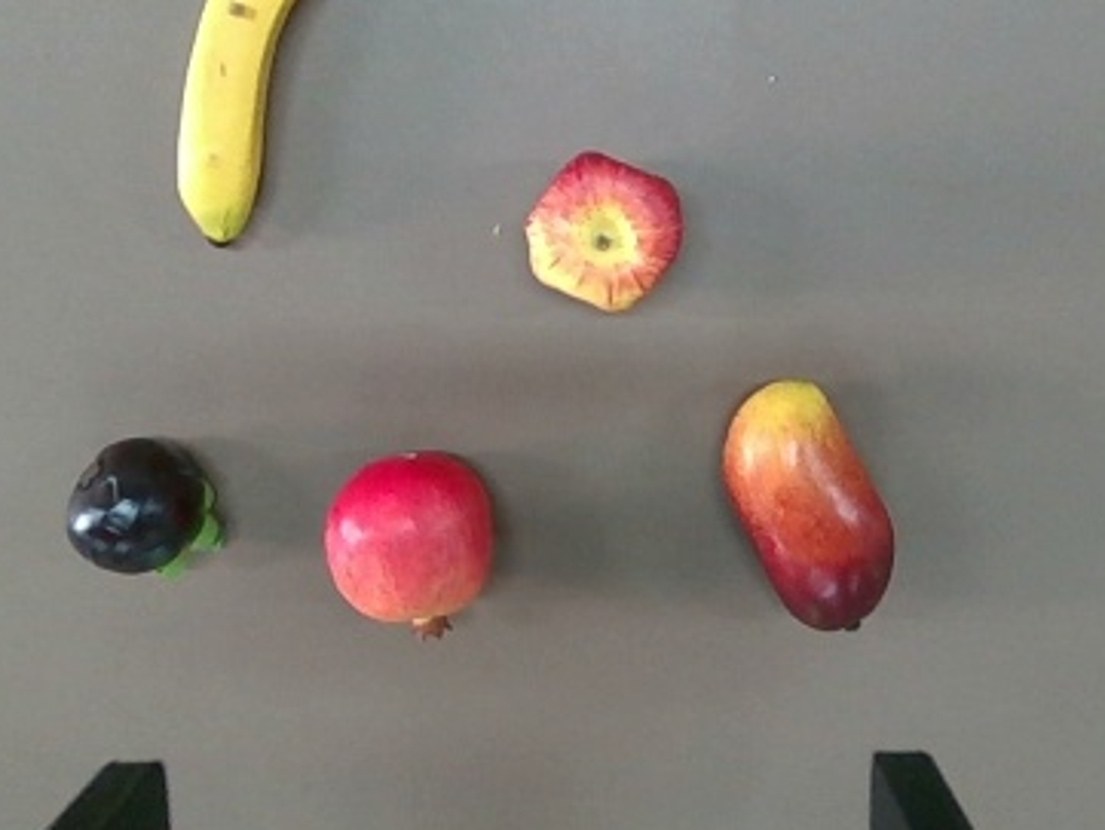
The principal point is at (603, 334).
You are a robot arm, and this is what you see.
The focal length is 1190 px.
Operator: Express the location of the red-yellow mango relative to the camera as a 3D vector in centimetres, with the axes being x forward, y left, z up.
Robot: 52.3, -9.1, -7.3
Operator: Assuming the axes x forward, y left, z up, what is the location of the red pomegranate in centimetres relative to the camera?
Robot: 52.5, 8.3, -9.1
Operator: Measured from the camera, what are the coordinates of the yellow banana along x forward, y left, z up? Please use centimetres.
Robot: 50.9, 14.6, 13.0
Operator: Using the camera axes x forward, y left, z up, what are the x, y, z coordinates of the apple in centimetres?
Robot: 49.7, -0.3, 4.3
